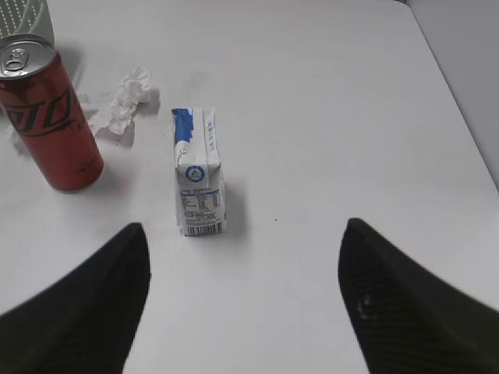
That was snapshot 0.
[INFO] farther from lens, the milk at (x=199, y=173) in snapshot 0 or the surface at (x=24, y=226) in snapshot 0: surface at (x=24, y=226) in snapshot 0
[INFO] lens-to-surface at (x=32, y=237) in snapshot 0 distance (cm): 35
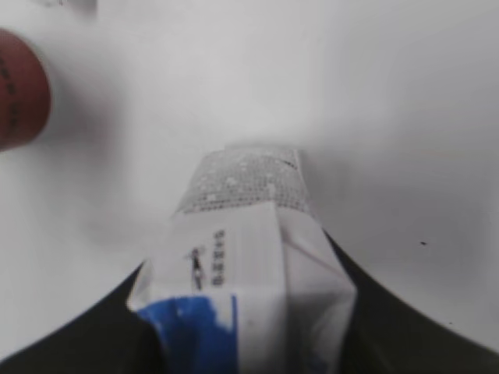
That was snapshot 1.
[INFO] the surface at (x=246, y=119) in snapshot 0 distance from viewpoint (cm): 46
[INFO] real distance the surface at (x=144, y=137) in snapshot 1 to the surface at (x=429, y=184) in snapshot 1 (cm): 14
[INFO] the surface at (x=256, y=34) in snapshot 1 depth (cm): 17
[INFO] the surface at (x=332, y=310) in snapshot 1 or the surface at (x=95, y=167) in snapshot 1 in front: surface at (x=332, y=310) in snapshot 1
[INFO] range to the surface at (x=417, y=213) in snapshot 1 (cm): 19
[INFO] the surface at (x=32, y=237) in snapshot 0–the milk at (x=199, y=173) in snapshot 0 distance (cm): 18
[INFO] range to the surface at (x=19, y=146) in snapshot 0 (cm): 41
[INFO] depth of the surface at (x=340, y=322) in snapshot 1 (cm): 7
